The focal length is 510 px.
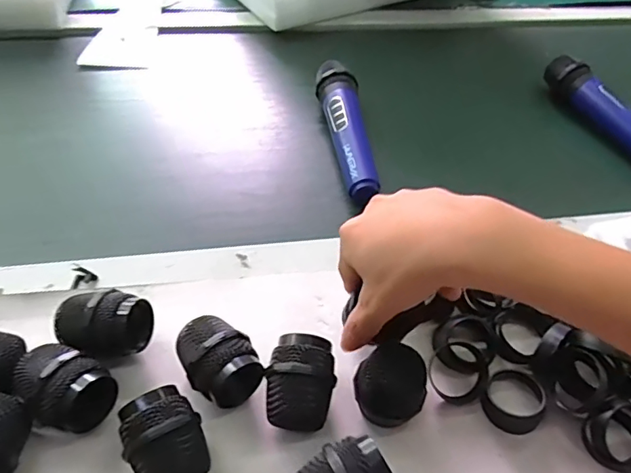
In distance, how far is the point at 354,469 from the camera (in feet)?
0.97

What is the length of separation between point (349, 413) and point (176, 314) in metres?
0.16

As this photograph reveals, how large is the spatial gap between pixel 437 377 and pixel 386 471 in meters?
0.09

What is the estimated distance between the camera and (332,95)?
582mm

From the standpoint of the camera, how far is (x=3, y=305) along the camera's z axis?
0.40m

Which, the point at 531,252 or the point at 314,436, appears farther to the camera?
the point at 314,436

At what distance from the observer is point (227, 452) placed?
1.122 feet

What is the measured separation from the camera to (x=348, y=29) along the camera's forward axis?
0.77 meters

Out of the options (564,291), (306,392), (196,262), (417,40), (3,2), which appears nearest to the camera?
(564,291)

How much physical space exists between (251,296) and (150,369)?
9.8 cm

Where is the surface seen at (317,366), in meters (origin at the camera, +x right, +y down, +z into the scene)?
(0.001, 0.087, 0.343)

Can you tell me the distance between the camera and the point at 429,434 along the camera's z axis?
35.2cm

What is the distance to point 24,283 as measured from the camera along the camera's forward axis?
0.42 meters

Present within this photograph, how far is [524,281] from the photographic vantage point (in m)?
0.24

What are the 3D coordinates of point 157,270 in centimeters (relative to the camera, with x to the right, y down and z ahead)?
(-13.4, 2.9, 43.5)

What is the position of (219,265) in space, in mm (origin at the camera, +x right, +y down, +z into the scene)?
(-83, 25, 445)

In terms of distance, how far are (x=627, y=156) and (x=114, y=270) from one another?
568mm

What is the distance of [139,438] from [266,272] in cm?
17.6

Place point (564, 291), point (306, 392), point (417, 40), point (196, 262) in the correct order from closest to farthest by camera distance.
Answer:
point (564, 291), point (306, 392), point (196, 262), point (417, 40)

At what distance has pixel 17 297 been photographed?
409 mm

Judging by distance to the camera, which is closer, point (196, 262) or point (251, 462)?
point (251, 462)

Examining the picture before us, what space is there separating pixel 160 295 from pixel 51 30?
0.48 metres

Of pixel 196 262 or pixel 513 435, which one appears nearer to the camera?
pixel 513 435
